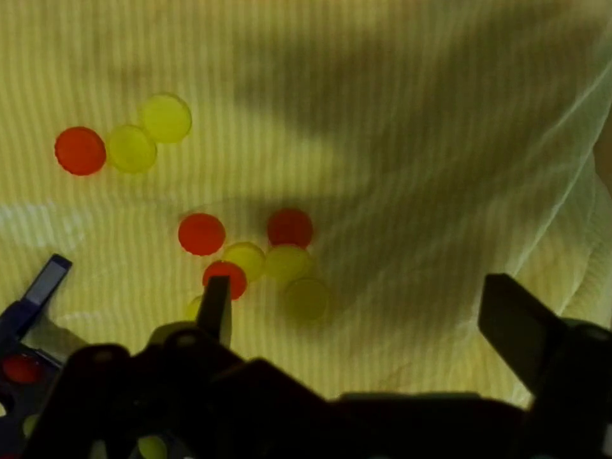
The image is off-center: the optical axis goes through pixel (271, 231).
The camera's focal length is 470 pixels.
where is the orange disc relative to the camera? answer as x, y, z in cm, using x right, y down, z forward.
[-12.6, -5.4, 30.9]

